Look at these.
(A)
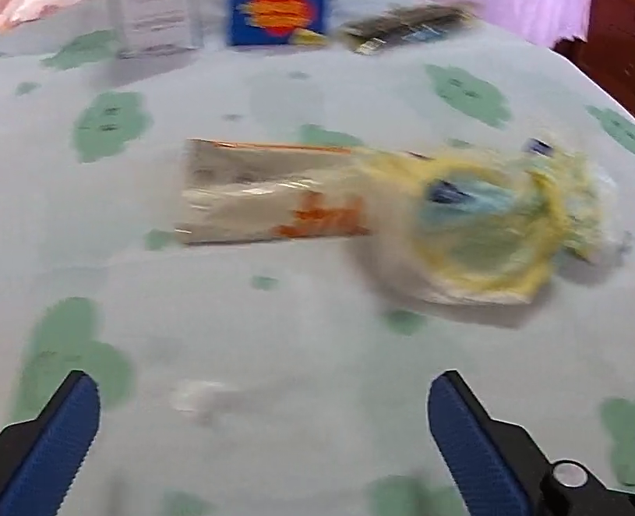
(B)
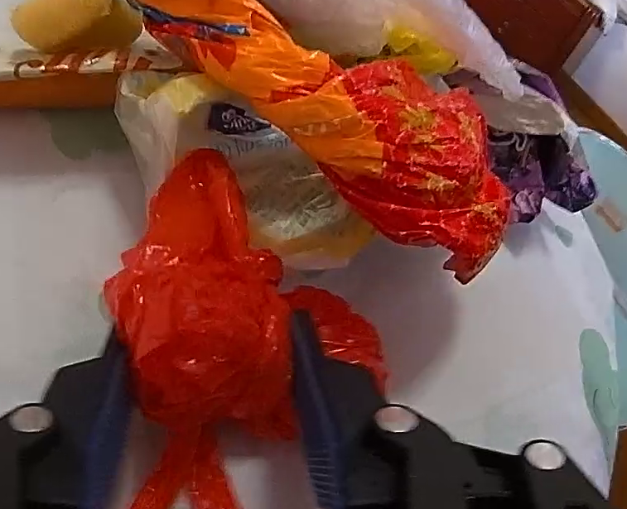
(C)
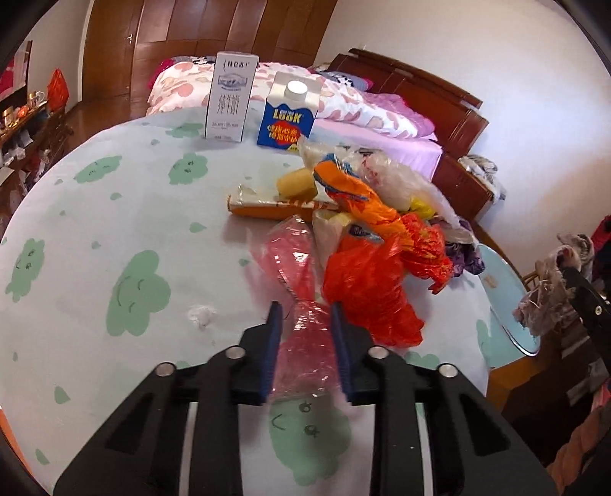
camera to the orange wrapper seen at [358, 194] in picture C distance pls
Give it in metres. Roughly 0.159 meters
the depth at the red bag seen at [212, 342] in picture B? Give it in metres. Roughly 0.095 meters
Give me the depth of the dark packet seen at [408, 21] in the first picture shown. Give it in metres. Roughly 0.328 meters
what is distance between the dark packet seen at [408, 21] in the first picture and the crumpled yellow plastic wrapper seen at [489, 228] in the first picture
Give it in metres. Roughly 0.226 meters
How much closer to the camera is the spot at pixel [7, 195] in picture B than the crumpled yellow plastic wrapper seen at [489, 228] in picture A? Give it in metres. 0.042 meters
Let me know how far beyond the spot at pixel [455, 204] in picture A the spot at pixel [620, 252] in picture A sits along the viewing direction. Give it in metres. Roughly 0.031 meters
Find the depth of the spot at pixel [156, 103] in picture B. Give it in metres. Roughly 0.118 meters
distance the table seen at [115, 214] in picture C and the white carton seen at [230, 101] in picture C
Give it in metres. Roughly 0.204 meters
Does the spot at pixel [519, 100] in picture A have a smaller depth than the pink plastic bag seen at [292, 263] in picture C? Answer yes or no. No
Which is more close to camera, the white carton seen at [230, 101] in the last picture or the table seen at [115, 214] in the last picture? The table
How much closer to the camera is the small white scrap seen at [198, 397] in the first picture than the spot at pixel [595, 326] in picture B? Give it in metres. 0.048 meters
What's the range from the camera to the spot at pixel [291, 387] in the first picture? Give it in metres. Roughly 0.155 meters
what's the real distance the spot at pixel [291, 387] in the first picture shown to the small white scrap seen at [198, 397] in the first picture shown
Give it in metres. Roughly 0.031 meters
